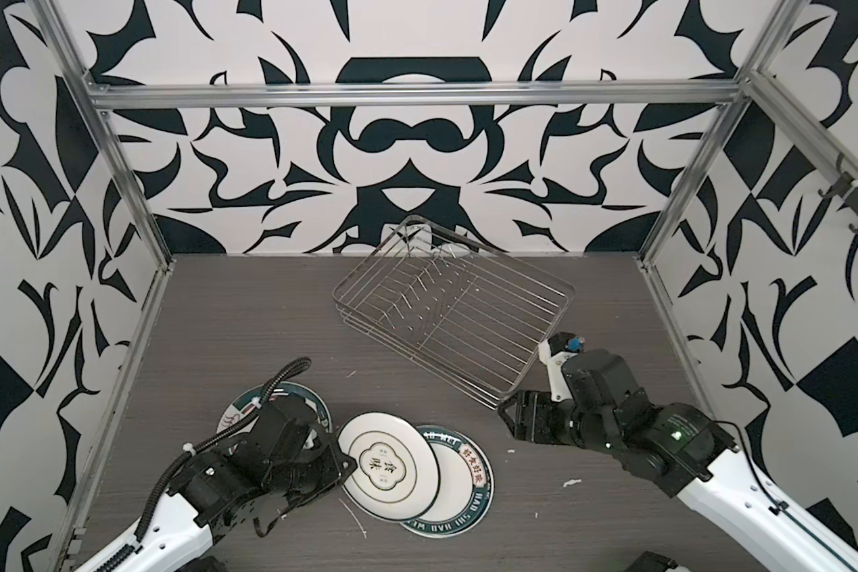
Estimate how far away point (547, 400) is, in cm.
66.0
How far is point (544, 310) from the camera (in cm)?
110.6
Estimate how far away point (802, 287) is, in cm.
81.9
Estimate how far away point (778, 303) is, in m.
0.87
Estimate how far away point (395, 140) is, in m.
1.04
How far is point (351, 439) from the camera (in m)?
0.79
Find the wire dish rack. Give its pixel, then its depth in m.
(475, 316), 1.096 m
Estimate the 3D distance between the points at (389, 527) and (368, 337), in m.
0.36
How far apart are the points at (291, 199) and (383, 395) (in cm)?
49.4
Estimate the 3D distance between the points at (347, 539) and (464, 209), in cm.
73.8
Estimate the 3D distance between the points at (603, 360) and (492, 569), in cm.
44.1
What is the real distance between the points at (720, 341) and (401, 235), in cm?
70.0
